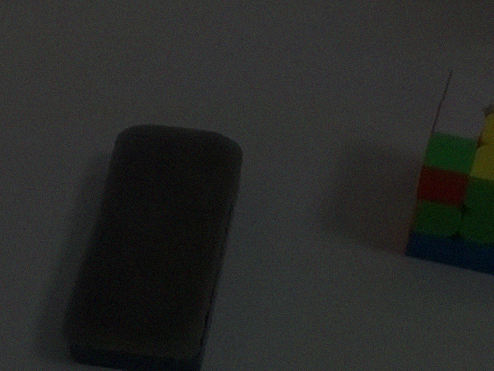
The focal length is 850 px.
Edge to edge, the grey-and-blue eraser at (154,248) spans 4.5 centimeters.
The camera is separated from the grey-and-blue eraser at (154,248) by 27.9 centimeters.
